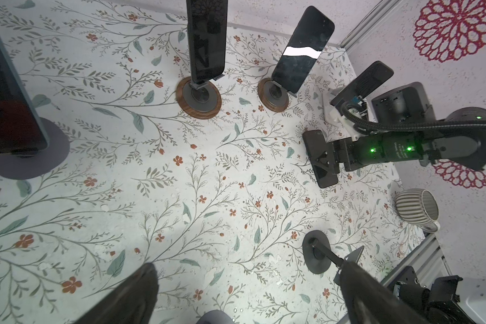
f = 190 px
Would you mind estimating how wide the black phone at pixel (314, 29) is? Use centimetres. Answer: 7.1
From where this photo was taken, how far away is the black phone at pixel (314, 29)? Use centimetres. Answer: 39.0
